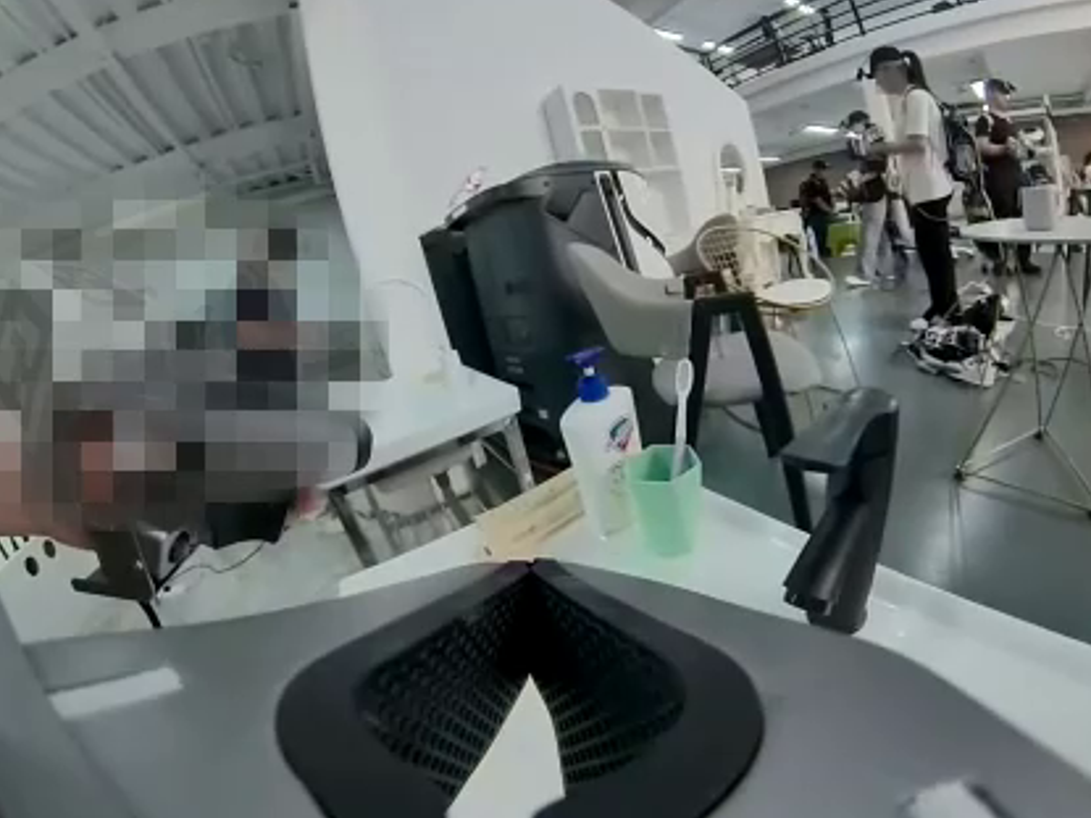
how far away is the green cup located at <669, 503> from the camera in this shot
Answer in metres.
0.336 metres
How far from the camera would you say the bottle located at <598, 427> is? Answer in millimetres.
387 millimetres
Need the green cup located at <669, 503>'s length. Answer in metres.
0.109 metres
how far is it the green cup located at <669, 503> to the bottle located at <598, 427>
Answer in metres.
0.099 metres
